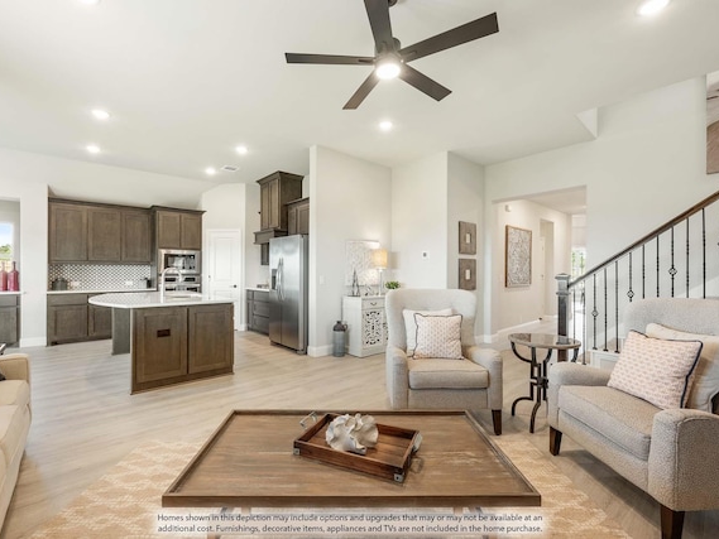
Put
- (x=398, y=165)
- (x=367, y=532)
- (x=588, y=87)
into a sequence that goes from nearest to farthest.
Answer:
(x=367, y=532) → (x=588, y=87) → (x=398, y=165)

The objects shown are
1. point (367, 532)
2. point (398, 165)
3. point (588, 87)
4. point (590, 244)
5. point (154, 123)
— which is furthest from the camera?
point (398, 165)

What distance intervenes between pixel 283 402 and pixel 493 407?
1.81 metres

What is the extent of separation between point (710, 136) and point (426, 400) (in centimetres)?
440

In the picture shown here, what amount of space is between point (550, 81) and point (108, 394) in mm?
5212

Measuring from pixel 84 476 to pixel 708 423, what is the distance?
3188 millimetres

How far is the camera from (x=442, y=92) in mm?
2682

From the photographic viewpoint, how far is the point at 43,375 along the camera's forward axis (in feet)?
12.8

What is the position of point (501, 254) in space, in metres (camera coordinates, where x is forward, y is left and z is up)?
(6.54, -2.62, 0.28)

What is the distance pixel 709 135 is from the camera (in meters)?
3.96

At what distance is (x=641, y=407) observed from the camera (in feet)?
6.16

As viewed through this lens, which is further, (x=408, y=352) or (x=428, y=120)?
(x=428, y=120)

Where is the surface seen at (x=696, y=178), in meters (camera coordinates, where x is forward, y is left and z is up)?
(4.11, -3.88, 1.05)

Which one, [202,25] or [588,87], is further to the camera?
[588,87]

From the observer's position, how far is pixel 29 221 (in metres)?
5.36

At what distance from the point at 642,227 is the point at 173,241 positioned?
7.47 meters

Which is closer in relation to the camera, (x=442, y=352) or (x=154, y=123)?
(x=442, y=352)

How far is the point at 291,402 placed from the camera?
126 inches

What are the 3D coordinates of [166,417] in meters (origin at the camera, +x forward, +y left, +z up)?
(2.84, 1.61, -1.23)

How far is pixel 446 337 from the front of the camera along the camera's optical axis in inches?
113

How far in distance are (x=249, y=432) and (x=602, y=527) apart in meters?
1.73

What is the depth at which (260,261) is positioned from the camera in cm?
721

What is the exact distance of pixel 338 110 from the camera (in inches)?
151
